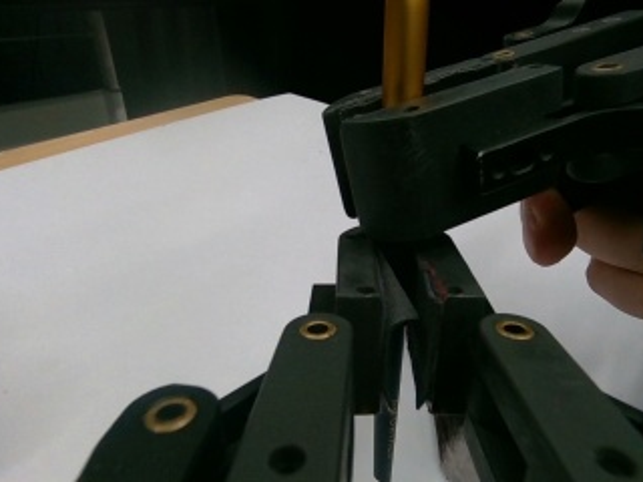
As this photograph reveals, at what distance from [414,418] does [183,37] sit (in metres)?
2.247

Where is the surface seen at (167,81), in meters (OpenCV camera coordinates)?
(-0.705, -0.737, 2.054)

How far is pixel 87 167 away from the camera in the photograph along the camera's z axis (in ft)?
1.285

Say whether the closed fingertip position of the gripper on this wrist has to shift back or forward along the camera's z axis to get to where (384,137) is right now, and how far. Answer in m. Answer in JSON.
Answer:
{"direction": "back", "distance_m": 0.046}

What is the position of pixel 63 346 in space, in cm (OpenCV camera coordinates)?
(-12.7, 5.2, 22.3)

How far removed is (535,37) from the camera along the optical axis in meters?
0.124

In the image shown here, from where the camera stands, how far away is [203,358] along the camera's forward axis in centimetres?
21.9

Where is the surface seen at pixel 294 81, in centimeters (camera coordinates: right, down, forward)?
(-9.0, -54.9, 150.7)

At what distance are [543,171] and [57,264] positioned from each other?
28.8 centimetres

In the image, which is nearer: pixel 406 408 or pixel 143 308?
pixel 406 408

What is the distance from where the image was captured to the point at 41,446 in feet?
0.590

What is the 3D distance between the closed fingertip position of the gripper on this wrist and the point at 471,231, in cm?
23.2

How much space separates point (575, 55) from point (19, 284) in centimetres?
29.5

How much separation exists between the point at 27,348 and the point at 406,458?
7.42 inches

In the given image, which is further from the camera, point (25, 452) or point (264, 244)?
point (264, 244)

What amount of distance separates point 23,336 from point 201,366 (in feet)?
0.310

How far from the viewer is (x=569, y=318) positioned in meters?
0.247

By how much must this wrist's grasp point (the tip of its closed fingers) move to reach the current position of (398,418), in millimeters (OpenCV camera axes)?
(18, 72, 80)

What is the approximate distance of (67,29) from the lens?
1495mm

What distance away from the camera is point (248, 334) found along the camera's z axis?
23.3cm

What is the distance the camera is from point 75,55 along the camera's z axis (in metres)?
1.541

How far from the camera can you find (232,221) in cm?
32.6

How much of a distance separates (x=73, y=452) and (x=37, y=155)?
37.9cm

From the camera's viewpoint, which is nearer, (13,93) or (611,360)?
(611,360)

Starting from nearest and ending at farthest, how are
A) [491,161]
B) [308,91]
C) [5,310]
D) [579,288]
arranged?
[491,161]
[5,310]
[579,288]
[308,91]

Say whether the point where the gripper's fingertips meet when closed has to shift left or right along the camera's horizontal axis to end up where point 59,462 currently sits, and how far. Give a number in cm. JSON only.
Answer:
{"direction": "left", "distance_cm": 11.8}

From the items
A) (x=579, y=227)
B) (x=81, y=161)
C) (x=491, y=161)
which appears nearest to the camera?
(x=491, y=161)
